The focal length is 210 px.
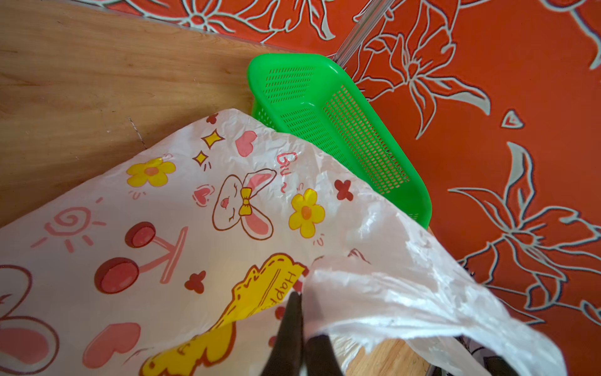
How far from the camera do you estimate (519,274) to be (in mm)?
521

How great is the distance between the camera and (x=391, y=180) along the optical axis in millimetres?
469

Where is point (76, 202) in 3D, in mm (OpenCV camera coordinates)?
(-218, 19, 201)

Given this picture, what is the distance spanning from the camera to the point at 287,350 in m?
0.063

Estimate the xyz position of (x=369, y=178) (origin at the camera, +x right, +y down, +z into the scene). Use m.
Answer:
(0.155, -0.007, 0.496)

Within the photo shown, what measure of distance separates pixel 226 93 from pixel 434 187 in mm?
597

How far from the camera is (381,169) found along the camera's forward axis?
47.4cm

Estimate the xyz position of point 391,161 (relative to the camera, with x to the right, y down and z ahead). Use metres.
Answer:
(0.190, -0.041, 0.456)

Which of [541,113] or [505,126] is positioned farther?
[505,126]

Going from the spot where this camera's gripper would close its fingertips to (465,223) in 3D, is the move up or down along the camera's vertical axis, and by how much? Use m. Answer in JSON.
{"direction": "down", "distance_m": 0.058}

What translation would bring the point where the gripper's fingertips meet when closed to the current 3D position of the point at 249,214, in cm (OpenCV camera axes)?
(-6.4, -1.4, 15.2)

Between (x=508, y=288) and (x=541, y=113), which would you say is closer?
(x=541, y=113)

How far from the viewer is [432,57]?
21.64 inches

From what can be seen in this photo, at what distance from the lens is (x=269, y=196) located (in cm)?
24.4

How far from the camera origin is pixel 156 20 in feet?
1.235

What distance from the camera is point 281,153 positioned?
251 millimetres

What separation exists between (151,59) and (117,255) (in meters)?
0.284

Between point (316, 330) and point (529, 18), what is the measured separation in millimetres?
670

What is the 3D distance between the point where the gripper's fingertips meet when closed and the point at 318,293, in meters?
0.007

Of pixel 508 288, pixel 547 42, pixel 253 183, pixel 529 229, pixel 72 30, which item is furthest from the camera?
pixel 508 288

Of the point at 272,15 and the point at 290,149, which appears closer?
the point at 290,149

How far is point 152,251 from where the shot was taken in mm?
211

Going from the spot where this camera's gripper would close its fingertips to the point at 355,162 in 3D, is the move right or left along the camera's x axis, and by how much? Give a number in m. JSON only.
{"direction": "right", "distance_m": 0.121}

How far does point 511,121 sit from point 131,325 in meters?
0.721

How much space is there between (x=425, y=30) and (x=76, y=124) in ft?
2.372

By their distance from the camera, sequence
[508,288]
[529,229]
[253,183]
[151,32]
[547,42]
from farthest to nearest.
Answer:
[508,288], [529,229], [547,42], [151,32], [253,183]

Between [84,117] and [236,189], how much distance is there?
19.6 cm
